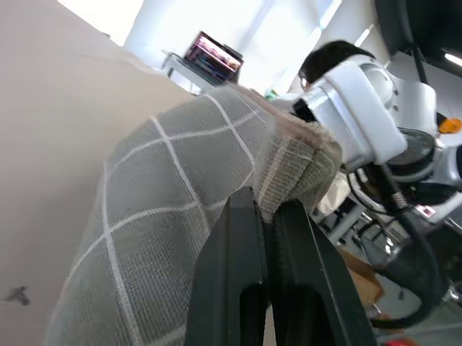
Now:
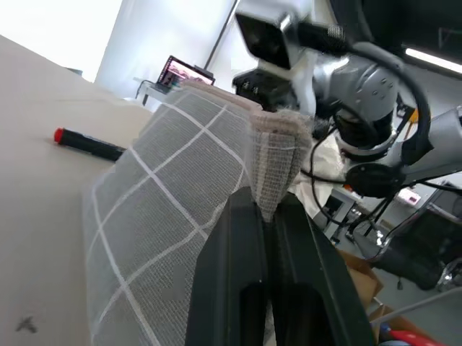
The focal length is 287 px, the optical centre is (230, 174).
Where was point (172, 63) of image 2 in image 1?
[202, 39]
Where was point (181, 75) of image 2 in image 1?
[210, 53]
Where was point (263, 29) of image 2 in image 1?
moved
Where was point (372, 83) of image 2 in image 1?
moved
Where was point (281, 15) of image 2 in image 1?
out of view
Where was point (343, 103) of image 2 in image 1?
moved
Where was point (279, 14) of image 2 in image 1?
out of view
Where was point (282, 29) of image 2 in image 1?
out of view
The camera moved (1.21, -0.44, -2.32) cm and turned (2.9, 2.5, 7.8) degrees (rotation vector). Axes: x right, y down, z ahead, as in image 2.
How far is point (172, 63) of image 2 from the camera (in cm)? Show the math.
Match in image 1: (202, 39)
Lens distortion: small
With the camera's turn undone = (202, 39) rotated by (-2.9, -2.5, -7.8) degrees = (173, 61)
Parallax in y = 61 - 63 = -2 px, too small to triangulate
Depth ≈ 162.1 cm
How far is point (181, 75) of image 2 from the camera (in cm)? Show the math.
Match in image 1: (210, 53)
Lens distortion: small
With the camera's turn undone = (210, 53) rotated by (-2.9, -2.5, -7.8) degrees = (183, 74)
Parallax in x = 183 - 181 = 2 px, too small to triangulate
Depth ≈ 163.8 cm
